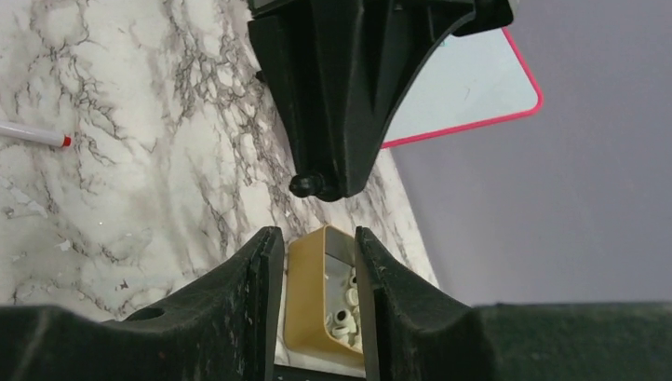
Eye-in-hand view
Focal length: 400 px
Prompt: Less than 40 centimeters from the camera: is that where pixel (587, 36) is? Write 1 for yes and 0 for no.
Response: 0

Prompt: Distance, pixel (143, 81) to pixel (223, 350)? Answer in a sentence.
Response: The distance separating pixel (143, 81) and pixel (223, 350) is roughly 36.3 centimeters.

Prompt: Pixel (143, 81) or pixel (640, 90): which one is farther away from the camera? Answer in a sentence.
Response: Out of pixel (143, 81) and pixel (640, 90), the one further from the camera is pixel (640, 90).

Prompt: How far does pixel (521, 203) lie from the point of view of this shot? Answer in a sentence.
Response: The camera is separated from pixel (521, 203) by 60.6 centimeters.

Prompt: Camera distance of pixel (348, 332)? Answer in a sentence.
Response: The distance between the lens and pixel (348, 332) is 41.8 centimeters.

Prompt: Between pixel (640, 90) and pixel (587, 36), how far is it? Answer in a sentence.
Response: Going straight from pixel (587, 36) to pixel (640, 90) covers 10.4 centimeters.

